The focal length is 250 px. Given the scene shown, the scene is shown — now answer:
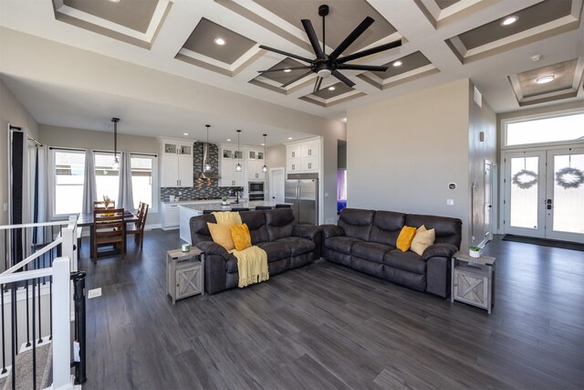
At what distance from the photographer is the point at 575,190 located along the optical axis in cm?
593

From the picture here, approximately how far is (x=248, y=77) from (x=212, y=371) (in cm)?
437

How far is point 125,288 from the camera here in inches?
142

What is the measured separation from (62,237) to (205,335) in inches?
72.7

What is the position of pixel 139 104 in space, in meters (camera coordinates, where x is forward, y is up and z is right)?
(4.41, 1.59, -2.69)

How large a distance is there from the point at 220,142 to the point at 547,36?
8007mm

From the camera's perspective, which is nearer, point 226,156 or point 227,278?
point 227,278

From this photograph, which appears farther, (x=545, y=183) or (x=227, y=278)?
(x=545, y=183)

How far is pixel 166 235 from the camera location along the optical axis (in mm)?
7094

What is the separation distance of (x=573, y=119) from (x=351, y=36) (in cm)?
703

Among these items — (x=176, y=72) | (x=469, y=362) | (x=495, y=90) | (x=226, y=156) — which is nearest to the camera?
(x=469, y=362)

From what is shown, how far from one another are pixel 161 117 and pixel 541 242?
930 cm

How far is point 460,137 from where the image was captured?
4648 mm

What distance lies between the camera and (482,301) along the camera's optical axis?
296 cm

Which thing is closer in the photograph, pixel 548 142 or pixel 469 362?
pixel 469 362

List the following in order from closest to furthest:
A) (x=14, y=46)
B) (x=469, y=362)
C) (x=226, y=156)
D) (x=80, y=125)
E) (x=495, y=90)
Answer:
(x=469, y=362), (x=14, y=46), (x=495, y=90), (x=80, y=125), (x=226, y=156)

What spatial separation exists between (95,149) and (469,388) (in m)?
8.78

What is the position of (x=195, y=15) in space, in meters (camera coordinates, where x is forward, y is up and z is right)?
(2.96, 2.11, -1.14)

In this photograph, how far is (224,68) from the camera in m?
4.49

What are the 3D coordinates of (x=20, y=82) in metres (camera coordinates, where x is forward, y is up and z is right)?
(3.42, 1.53, -3.71)

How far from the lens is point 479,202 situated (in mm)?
5348

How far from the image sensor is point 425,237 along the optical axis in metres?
3.72

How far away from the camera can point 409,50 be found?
3.76 metres
